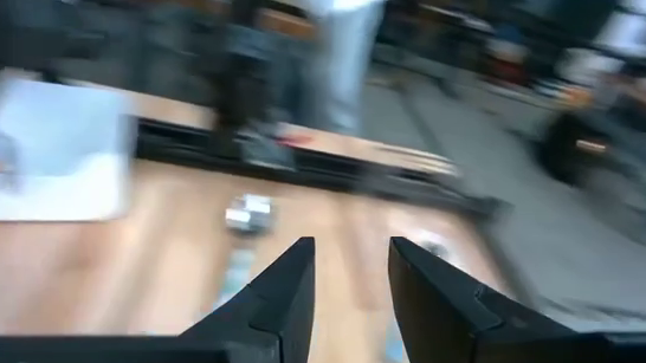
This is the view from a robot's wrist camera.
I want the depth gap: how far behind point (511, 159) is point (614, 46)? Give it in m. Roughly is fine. 0.8 m
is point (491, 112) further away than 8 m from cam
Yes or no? no
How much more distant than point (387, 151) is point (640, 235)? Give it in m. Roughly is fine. 2.0 m
